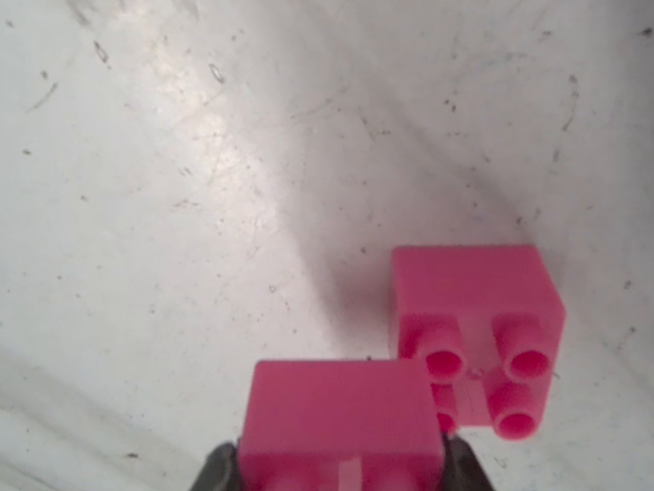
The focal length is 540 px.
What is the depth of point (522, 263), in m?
0.112
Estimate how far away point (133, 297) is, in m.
0.126
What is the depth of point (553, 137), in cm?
10.5
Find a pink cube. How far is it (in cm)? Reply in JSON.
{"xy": [479, 320], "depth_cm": 10.3}
